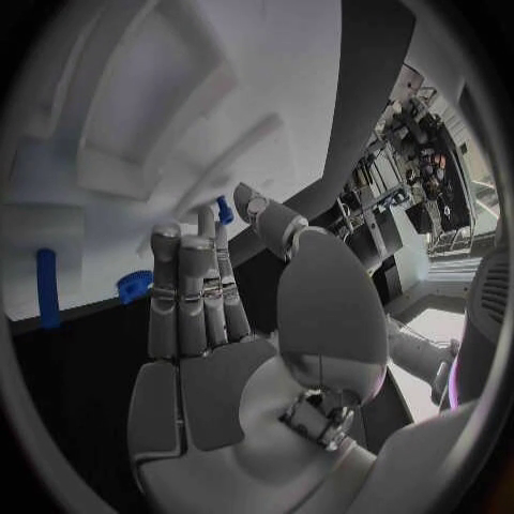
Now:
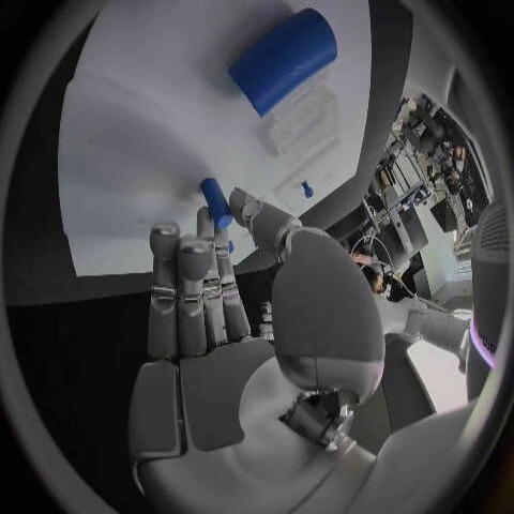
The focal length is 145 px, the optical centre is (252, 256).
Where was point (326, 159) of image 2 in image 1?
[253, 157]
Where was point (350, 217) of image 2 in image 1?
[323, 215]
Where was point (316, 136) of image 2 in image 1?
[211, 116]
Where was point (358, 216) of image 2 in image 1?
[330, 215]
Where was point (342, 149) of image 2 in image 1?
[289, 138]
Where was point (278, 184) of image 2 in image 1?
[175, 207]
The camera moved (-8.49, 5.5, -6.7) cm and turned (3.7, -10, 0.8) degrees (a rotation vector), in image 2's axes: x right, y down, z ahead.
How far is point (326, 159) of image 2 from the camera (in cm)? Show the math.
In image 1: (253, 157)
Lens distortion: too large to triangulate
Depth by eye ~ 17.0 cm
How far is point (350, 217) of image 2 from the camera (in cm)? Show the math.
In image 1: (323, 215)
Lens distortion: too large to triangulate
Depth by eye ~ 128.0 cm
